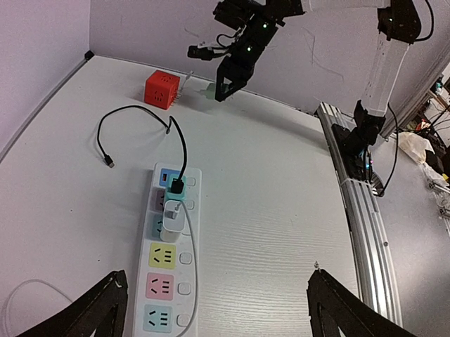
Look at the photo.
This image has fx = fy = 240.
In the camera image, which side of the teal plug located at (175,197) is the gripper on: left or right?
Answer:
right
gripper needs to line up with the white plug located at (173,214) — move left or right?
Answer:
left
